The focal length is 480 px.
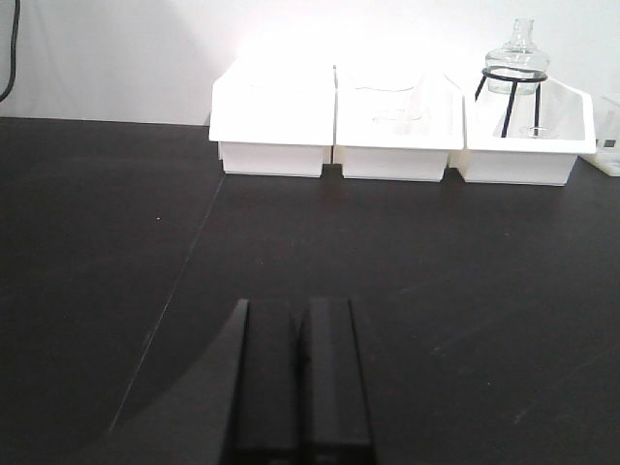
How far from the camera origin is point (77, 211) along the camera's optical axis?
52.9 centimetres

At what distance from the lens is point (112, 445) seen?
6.6cm

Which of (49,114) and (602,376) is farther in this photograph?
(49,114)

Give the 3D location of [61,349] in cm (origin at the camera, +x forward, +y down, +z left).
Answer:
(34.4, 9.8, 16.9)

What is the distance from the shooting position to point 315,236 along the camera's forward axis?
0.49 metres

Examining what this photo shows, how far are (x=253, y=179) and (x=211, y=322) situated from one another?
0.28 m

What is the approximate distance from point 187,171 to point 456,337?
1.340 feet

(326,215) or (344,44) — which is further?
(344,44)

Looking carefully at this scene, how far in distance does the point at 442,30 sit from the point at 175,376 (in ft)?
2.13

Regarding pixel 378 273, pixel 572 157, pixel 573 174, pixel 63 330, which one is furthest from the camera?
pixel 573 174

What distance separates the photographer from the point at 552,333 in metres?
0.37

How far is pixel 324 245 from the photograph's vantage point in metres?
0.48

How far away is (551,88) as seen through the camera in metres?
0.66

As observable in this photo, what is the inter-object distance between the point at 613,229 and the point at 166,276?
1.550ft

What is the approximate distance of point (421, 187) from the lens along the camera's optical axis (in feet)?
2.00

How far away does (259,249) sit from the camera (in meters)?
0.47

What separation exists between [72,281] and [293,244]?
0.662 feet

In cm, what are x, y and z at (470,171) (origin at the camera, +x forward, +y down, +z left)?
(62.1, -5.2, -22.3)

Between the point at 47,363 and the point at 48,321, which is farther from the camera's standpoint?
the point at 48,321

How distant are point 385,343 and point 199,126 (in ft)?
1.85

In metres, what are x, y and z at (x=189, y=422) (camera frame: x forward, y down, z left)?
(0.072, 0.032, 0.016)

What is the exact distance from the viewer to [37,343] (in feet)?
1.14

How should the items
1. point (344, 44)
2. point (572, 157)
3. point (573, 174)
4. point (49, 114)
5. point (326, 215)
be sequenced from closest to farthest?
point (326, 215)
point (572, 157)
point (573, 174)
point (344, 44)
point (49, 114)
